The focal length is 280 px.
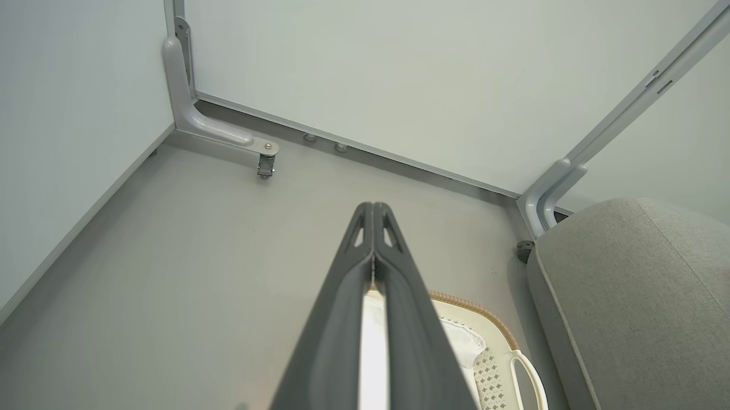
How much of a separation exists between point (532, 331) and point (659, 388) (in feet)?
0.87

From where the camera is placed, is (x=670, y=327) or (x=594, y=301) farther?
(x=594, y=301)

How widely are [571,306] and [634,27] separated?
548mm

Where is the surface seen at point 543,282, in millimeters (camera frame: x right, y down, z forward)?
(376, 184, 583)

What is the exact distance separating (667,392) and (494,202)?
1.981 feet

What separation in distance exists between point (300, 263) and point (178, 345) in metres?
0.22

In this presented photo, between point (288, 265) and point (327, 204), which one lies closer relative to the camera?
point (288, 265)

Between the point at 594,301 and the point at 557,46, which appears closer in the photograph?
the point at 594,301

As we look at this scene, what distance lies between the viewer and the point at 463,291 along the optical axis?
623 mm

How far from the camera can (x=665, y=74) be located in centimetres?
56.6

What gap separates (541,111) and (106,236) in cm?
90.9

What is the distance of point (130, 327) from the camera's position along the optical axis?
385mm

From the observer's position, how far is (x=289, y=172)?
68.2cm

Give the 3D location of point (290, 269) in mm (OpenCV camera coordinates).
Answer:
(-143, 140, 526)

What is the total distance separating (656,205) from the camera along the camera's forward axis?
48.3 centimetres

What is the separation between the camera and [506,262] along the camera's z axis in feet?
2.39

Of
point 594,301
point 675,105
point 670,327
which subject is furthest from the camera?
point 675,105

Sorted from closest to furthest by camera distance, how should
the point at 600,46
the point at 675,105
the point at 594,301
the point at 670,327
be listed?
1. the point at 670,327
2. the point at 594,301
3. the point at 600,46
4. the point at 675,105

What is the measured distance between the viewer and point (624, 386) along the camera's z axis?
390 mm

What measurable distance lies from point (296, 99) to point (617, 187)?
935 millimetres

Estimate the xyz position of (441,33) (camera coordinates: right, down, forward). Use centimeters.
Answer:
(14.6, -31.5, 53.3)

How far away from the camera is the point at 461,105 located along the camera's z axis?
638 millimetres

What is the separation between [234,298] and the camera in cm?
46.0
